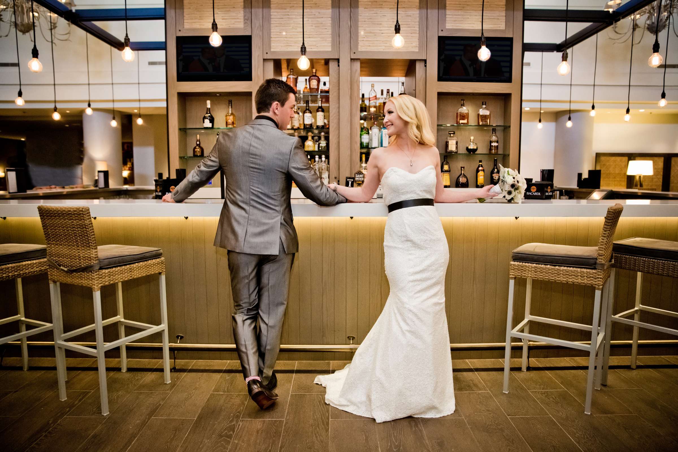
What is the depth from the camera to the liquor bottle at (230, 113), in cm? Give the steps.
Opposite edges: (230, 99), (230, 127)
True span across the line of sight: about 29.5 cm
Apparent span = 127 - 99 = 28 px
Focal length: about 420 px
Depth = focal length * true span / apparent span = 420 * 29.5 / 28 = 442.5 cm
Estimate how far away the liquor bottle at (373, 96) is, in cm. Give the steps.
Opposite edges: (372, 83), (372, 113)
True span across the line of sight: about 32.5 cm
Apparent span = 113 - 83 = 30 px
Depth = focal length * true span / apparent span = 420 * 32.5 / 30 = 455.0 cm
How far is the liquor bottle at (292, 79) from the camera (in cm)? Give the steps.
Opposite edges: (291, 68), (295, 92)
True span across the line of sight: about 24.4 cm
Apparent span = sqrt((295 - 291)^2 + (92 - 68)^2) = 24 px
Depth = focal length * true span / apparent span = 420 * 24.4 / 24 = 427.0 cm
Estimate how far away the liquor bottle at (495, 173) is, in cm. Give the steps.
Opposite edges: (494, 158), (494, 184)
True span across the line of sight: about 28.1 cm
Apparent span = 184 - 158 = 26 px
Depth = focal length * true span / apparent span = 420 * 28.1 / 26 = 453.9 cm
